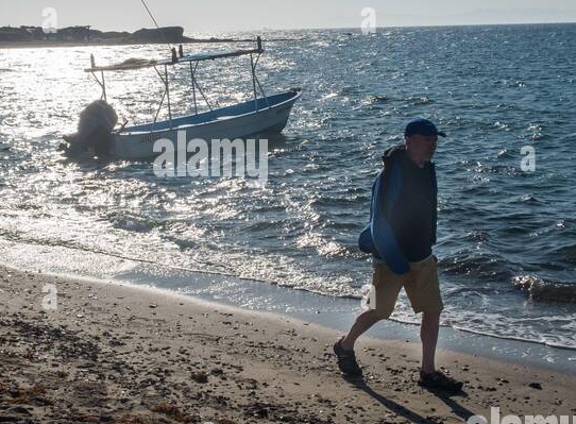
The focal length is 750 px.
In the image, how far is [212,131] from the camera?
1083 inches

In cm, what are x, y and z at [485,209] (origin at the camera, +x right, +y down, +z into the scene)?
(444, -5, 1776)

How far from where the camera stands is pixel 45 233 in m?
15.3

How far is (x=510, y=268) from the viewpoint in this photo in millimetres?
13125

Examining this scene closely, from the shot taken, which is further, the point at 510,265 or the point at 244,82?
the point at 244,82

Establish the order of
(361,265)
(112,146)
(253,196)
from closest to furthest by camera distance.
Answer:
(361,265), (253,196), (112,146)

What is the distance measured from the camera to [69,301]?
33.4 ft

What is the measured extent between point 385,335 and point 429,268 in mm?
2288

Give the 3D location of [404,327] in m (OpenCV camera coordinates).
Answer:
(1.49, 1.51, 10.05)

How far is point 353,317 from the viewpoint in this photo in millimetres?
10378

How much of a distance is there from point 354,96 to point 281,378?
150ft

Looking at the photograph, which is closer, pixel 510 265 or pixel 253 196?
pixel 510 265

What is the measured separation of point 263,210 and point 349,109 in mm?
26960

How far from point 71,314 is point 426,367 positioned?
4480mm

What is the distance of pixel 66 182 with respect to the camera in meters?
22.0

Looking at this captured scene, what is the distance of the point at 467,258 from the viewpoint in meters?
13.6

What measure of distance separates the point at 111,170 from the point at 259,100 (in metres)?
8.58

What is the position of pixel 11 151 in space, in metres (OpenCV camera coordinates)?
(-10.67, -2.33, 28.08)

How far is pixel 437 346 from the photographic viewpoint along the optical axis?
934 centimetres

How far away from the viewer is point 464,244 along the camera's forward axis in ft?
48.0

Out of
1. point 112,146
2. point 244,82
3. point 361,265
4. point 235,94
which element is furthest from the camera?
point 244,82

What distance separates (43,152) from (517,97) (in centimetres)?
3206

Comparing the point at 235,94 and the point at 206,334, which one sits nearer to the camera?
the point at 206,334
